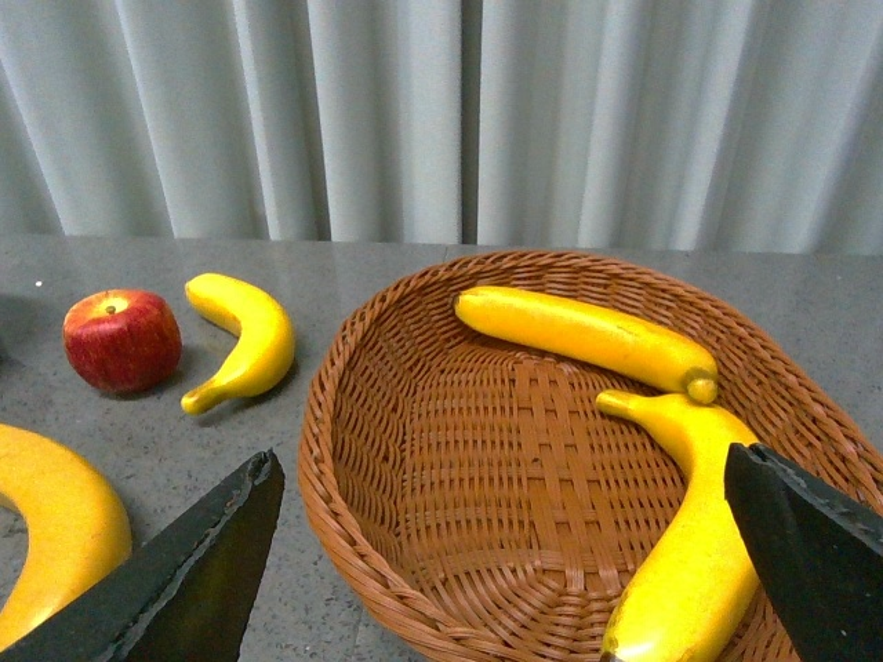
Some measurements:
(1) Gripper needs to line up with the apple basket at (x=489, y=510). Right or left?
Solution: right
(2) Suppose the largest banana at (x=679, y=613) doesn't move. Would the apple basket at (x=489, y=510) have to travel farther from the camera or closer to the camera to reach it?
Solution: closer
(3) Relative position in the image: is the largest banana at (x=679, y=613) right or left of the apple basket at (x=489, y=510)?
Solution: right
